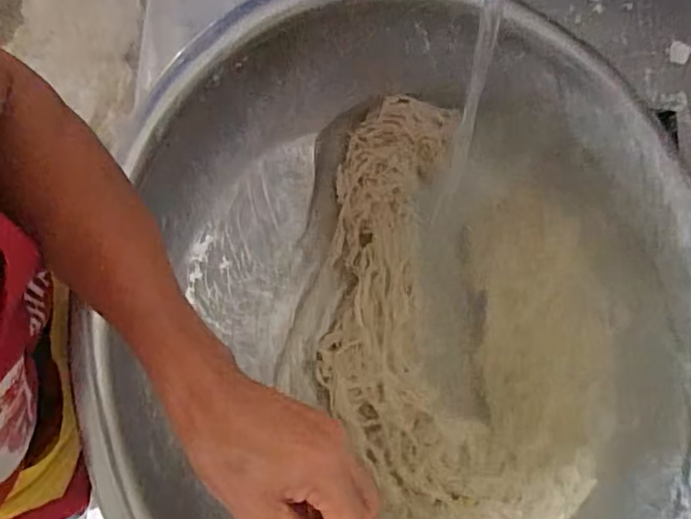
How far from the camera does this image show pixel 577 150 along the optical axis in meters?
0.787

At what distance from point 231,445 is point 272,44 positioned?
442mm

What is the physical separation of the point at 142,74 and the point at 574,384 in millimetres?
728

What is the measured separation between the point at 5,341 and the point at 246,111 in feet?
1.393

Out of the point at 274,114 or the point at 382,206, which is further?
the point at 382,206

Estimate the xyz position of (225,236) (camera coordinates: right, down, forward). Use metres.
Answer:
(-0.148, -0.028, 0.730)

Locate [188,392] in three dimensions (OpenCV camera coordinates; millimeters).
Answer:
(-88, 74, 329)

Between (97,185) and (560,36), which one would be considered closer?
(97,185)

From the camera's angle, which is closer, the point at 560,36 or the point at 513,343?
the point at 560,36

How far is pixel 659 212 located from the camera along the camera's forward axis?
2.592 feet

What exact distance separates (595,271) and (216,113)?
0.527 metres

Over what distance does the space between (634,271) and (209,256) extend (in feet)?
1.785

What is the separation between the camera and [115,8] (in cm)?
165.8

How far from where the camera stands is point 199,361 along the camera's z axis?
0.345m

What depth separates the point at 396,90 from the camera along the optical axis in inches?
31.20

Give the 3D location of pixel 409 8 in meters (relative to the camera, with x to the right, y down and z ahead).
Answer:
(0.071, -0.282, 0.683)

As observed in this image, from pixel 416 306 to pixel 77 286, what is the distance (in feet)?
1.538

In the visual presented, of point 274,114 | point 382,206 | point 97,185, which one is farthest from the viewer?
point 382,206

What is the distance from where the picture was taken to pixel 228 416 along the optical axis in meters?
0.325

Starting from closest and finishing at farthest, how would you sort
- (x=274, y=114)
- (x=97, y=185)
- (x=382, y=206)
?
(x=97, y=185) → (x=274, y=114) → (x=382, y=206)

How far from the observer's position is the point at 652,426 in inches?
30.74

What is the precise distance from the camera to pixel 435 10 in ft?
2.315

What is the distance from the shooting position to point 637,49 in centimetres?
83.9
